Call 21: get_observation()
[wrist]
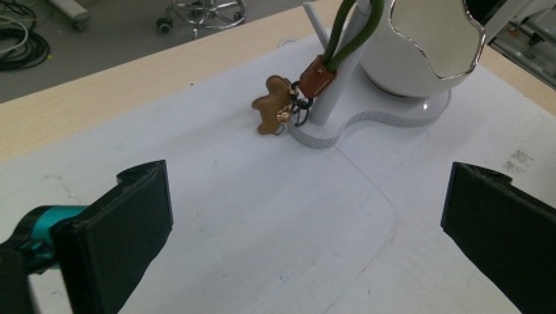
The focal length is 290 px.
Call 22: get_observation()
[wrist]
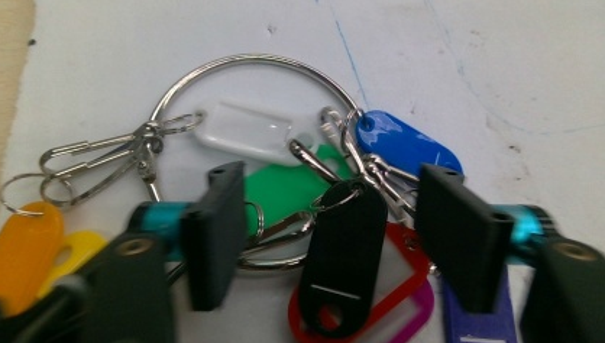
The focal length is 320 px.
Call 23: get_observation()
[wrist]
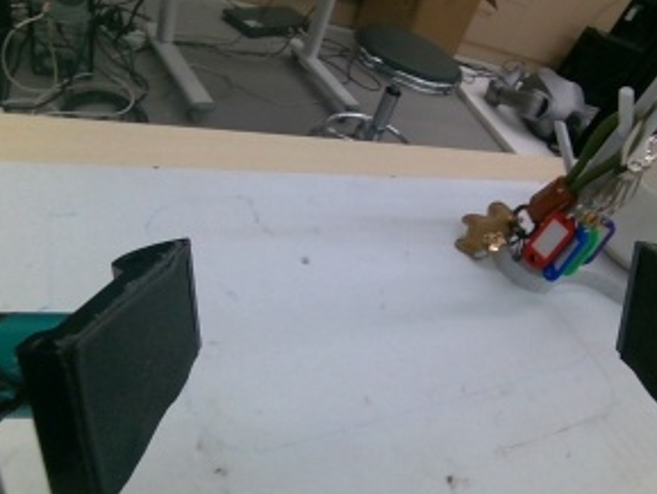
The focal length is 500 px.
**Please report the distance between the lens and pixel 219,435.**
Looking through the camera, pixel 219,435 is about 0.229 meters away.

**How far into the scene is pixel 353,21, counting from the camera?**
The camera is separated from pixel 353,21 by 2.616 meters.

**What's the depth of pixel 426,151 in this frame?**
The depth of pixel 426,151 is 0.540 meters.

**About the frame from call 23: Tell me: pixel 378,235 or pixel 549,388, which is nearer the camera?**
Out of pixel 378,235 and pixel 549,388, closest to the camera is pixel 549,388.

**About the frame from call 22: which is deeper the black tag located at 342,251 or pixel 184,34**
Depth comparison of the black tag located at 342,251 and pixel 184,34: the farther is pixel 184,34.

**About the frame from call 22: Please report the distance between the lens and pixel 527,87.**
The camera sees pixel 527,87 at a depth of 0.152 meters.

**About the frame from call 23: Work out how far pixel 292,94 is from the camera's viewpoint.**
From the look of it, pixel 292,94 is 1.861 meters from the camera.

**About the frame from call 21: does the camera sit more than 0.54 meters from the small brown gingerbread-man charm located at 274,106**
no

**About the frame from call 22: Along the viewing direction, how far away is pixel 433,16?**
Pixel 433,16 is at a depth of 0.162 meters.

